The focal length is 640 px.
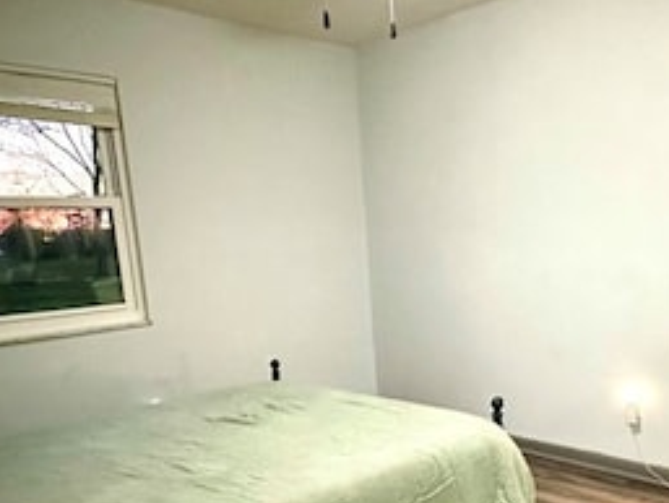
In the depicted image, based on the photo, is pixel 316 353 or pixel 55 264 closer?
pixel 55 264

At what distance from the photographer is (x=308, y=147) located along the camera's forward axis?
4.29 metres

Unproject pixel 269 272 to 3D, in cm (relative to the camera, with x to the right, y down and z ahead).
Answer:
(-35, 17, 410)

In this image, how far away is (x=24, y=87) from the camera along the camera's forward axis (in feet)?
11.3

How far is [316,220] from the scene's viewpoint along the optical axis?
14.1 ft

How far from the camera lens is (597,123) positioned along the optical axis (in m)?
3.14

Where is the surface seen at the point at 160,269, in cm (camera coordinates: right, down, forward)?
(-88, 15, 370)

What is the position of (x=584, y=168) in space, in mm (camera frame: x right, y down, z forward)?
(1294, -409, 3203)

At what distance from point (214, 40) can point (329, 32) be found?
690mm

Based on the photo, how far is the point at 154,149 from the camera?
373cm

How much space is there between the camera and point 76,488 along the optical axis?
2.06m

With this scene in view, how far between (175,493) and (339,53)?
324cm

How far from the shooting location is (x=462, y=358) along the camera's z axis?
3914mm

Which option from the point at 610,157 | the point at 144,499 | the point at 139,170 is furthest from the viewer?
the point at 139,170

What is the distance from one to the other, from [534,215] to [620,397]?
1.09 metres

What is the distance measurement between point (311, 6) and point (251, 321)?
1.76 metres

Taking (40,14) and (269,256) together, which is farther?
(269,256)

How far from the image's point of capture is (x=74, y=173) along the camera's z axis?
360 cm

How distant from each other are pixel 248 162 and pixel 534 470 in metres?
2.42

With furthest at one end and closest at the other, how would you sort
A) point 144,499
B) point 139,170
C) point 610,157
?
point 139,170 > point 610,157 > point 144,499

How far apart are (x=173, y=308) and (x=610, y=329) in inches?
93.2

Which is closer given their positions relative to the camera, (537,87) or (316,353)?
(537,87)

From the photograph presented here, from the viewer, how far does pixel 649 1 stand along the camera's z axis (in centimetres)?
294
